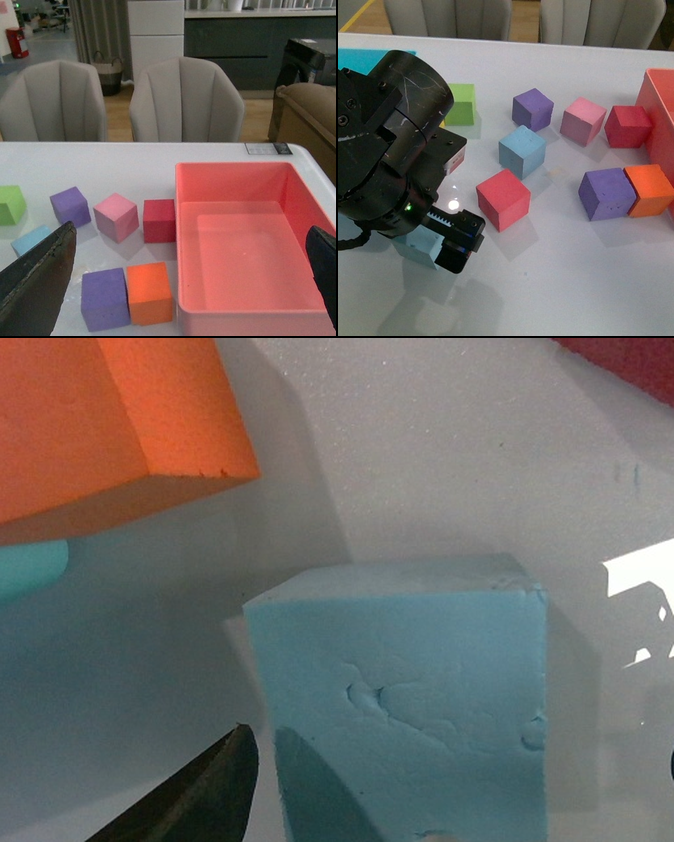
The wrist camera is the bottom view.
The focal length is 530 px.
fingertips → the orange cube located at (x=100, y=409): 97 mm
